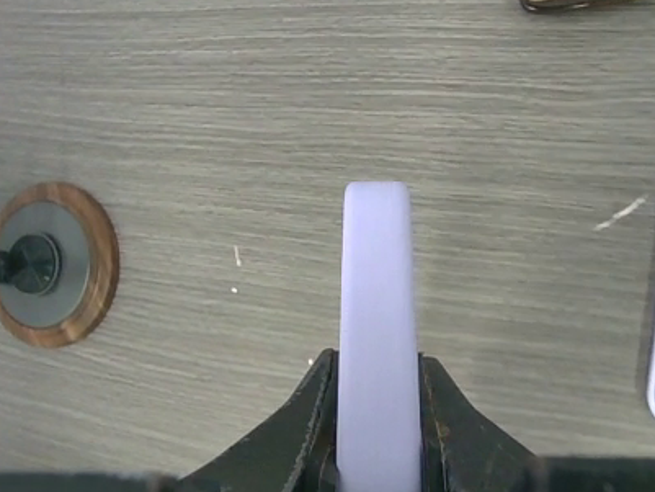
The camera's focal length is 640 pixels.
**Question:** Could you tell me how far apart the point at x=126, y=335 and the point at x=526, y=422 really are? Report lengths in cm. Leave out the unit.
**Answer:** 21.7

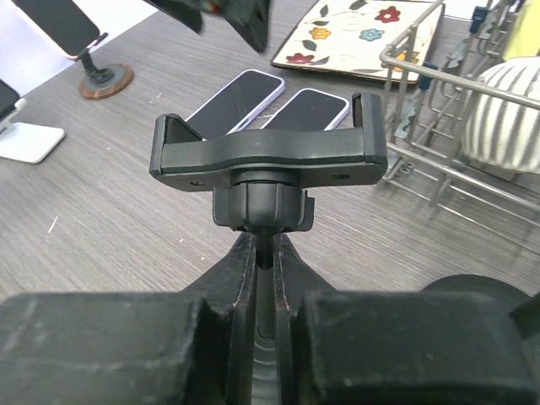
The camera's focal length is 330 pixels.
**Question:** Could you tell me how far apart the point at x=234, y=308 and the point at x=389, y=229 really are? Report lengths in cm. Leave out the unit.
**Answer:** 27.8

